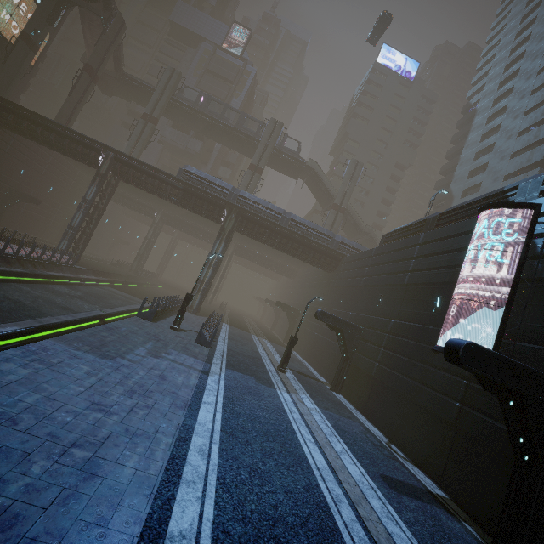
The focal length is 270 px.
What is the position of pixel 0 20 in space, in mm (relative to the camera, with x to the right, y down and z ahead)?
(-33760, -31224, 33812)

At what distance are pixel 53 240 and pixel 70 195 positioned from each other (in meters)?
7.85

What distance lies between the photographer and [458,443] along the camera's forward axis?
1016 cm

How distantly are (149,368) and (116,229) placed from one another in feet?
206

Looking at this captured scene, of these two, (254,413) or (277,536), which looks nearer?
(277,536)

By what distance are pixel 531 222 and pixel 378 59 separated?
70.5 meters

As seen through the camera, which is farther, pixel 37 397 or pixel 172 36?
pixel 172 36

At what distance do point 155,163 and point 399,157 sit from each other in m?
51.8

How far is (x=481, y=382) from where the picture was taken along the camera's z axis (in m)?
7.49

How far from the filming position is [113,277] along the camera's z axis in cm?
3497

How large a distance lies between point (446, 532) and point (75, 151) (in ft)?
121

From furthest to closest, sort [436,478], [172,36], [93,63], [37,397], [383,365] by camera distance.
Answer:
1. [172,36]
2. [93,63]
3. [383,365]
4. [436,478]
5. [37,397]

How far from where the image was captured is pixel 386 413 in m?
14.3

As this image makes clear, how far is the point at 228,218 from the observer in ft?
95.6

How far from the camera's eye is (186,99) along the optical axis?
137ft

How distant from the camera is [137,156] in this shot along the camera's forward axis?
38031 millimetres

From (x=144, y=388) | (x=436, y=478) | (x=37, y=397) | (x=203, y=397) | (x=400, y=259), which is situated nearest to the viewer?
(x=37, y=397)

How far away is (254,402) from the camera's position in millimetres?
10867

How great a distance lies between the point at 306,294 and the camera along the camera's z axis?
39031 mm

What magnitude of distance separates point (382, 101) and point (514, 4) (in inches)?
908

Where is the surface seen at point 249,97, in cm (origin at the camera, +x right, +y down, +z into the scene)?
(-487, -3779, 5884)

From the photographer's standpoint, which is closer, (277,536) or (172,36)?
(277,536)

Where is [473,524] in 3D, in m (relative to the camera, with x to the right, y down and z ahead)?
(6.20, 7.77, 8.39)
